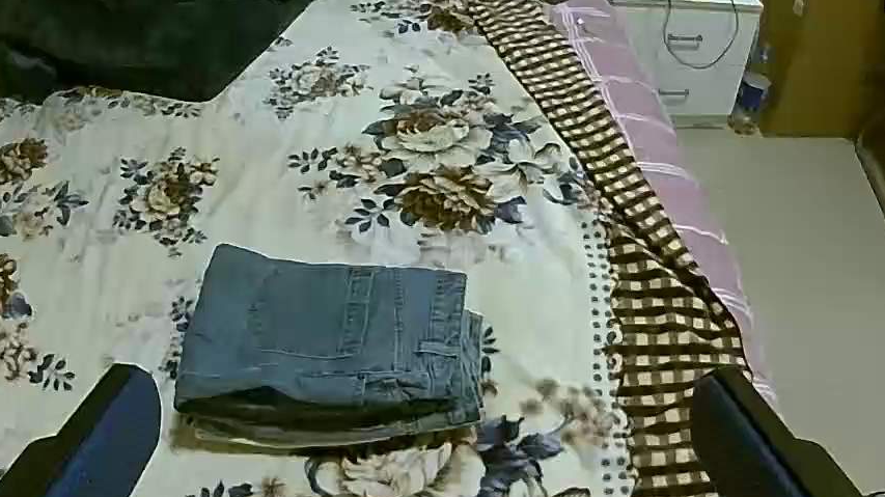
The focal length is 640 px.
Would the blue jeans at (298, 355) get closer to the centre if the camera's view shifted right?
No.
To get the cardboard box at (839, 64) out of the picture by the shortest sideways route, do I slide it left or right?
Right.
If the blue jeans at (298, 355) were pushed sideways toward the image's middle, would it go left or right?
Right.
